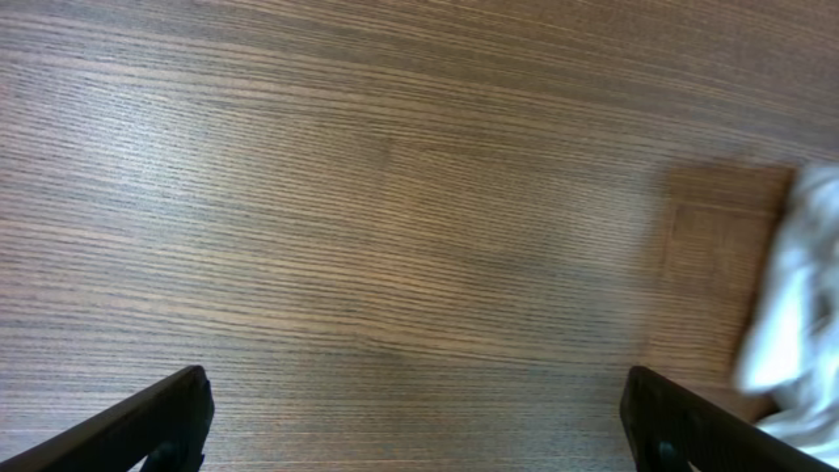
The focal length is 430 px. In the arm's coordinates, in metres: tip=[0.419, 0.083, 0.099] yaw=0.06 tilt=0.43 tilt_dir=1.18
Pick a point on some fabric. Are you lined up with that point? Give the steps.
Fabric: pixel (788, 365)
Where the gripper would land: (373, 292)
Offset right in the picture ≈ 0.254 m
Offset up in the picture ≈ -0.054 m
Picture right, in the arm's axes = (cos(yaw), sin(yaw)) = (cos(0.06), sin(0.06)) = (0.998, 0.060)
Picture up, in the arm's axes = (-sin(yaw), cos(yaw)) = (-0.060, 0.998)
Move = offset right × picture right + offset up × picture up = 0.254 × (0.998, 0.060) + (-0.054) × (-0.060, 0.998) = (0.257, -0.039) m
Goal = tip + move = (0.419, 0.083) + (0.257, -0.039) = (0.676, 0.044) m
Distance to move = √(0.257² + (-0.039)²) = 0.260 m
Lined up (within 0.02 m)? 0.260 ≥ 0.02, so no
